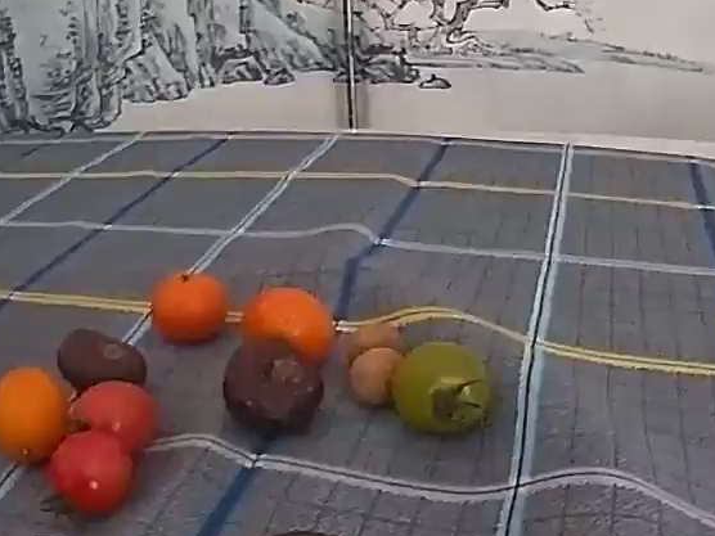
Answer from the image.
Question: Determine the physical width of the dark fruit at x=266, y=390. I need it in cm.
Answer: approx. 4.1 centimetres

